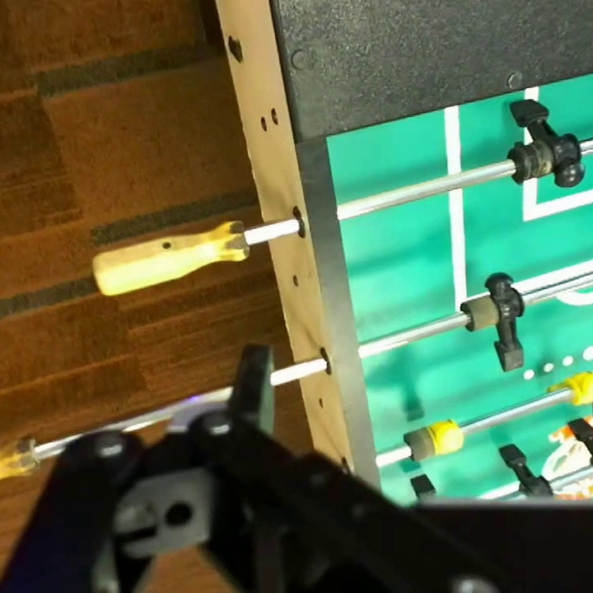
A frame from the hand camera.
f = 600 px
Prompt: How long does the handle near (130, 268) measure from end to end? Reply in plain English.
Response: My estimate is 13.2 cm.

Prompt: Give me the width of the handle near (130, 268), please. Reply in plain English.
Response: Something like 3.7 cm.

